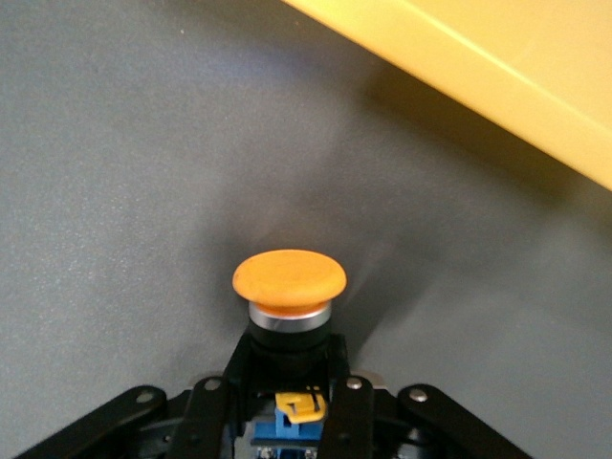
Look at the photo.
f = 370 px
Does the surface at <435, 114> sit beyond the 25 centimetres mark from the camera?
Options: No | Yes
No
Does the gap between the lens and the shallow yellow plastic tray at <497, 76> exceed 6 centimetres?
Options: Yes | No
Yes
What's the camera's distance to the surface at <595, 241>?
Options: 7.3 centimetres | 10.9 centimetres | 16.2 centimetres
16.2 centimetres
